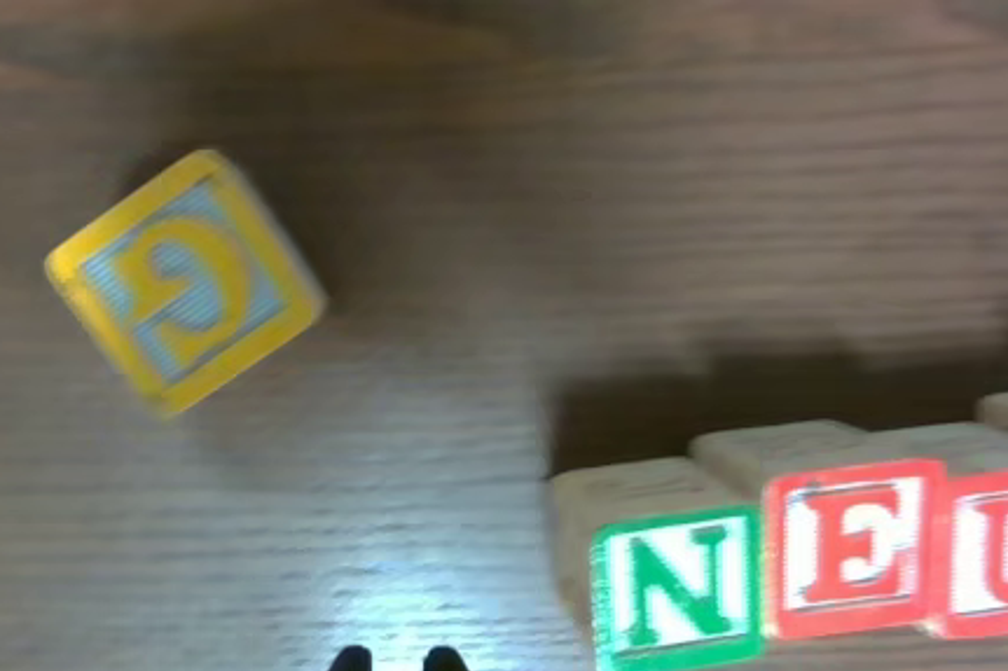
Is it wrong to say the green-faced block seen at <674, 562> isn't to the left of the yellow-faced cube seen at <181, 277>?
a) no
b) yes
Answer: a
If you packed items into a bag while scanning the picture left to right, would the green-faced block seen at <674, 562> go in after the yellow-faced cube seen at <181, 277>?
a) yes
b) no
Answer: a
